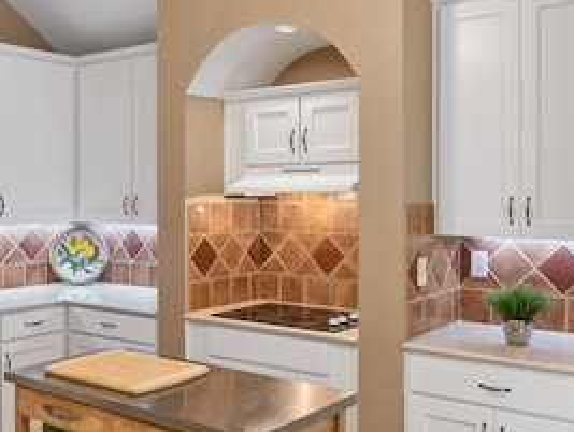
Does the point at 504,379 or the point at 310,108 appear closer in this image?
the point at 504,379

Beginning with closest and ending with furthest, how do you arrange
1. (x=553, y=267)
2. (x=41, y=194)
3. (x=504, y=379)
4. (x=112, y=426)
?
(x=112, y=426), (x=504, y=379), (x=553, y=267), (x=41, y=194)

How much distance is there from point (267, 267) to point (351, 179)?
1086 millimetres

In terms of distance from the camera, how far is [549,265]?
11.5ft

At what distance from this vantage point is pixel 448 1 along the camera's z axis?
329 cm

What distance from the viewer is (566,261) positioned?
11.4ft

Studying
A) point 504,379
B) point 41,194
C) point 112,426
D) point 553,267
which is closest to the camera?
point 112,426

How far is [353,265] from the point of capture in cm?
401

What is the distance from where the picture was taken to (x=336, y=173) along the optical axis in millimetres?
3513

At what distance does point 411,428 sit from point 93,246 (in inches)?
108

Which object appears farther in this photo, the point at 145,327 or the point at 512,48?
the point at 145,327

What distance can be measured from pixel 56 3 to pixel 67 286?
1884 millimetres

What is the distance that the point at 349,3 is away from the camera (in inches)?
127

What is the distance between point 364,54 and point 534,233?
106 cm

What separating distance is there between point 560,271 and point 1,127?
3220mm

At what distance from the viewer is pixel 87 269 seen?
4.98 m

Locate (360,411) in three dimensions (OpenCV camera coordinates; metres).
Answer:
(0.32, 0.87, 3.25)

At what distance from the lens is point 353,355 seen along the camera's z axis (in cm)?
330

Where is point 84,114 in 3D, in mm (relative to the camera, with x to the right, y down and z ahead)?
(-1329, -667, 4685)

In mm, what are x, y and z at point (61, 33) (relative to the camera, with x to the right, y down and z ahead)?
(-1563, -1267, 4916)

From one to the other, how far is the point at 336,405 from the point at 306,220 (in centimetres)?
200

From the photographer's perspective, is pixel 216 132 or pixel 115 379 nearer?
pixel 115 379

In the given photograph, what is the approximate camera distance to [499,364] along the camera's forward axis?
2912mm
